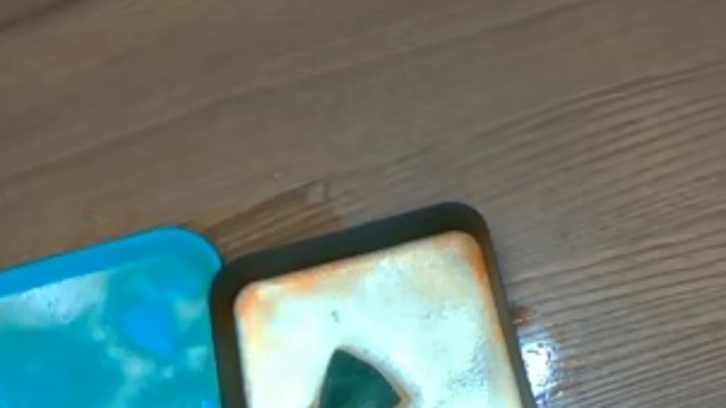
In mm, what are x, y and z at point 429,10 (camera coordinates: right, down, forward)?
(54, -152, 639)

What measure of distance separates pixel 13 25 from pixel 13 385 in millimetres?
340

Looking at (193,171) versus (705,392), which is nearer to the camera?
(705,392)

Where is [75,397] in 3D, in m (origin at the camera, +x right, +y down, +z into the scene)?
(-0.197, 0.134, 0.542)

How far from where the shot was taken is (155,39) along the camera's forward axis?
687 millimetres

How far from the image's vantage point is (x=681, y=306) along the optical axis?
0.480 metres

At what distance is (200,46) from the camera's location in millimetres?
673

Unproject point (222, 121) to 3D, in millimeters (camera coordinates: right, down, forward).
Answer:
(-108, -63, 631)

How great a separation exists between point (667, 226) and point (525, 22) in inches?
7.90

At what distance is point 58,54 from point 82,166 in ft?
0.402

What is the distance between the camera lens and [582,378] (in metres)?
0.472

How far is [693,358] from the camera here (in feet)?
1.517

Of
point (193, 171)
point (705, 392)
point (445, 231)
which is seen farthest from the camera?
point (193, 171)

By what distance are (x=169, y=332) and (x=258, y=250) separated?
84 mm

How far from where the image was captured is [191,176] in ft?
2.010

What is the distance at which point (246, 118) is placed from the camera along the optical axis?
627 millimetres

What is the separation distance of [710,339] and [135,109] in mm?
469

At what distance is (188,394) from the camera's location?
524mm

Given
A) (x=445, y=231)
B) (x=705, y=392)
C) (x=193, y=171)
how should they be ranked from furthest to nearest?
1. (x=193, y=171)
2. (x=445, y=231)
3. (x=705, y=392)

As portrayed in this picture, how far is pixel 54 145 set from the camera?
656 mm

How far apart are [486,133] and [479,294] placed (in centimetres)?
13.0

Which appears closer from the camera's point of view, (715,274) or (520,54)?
(715,274)
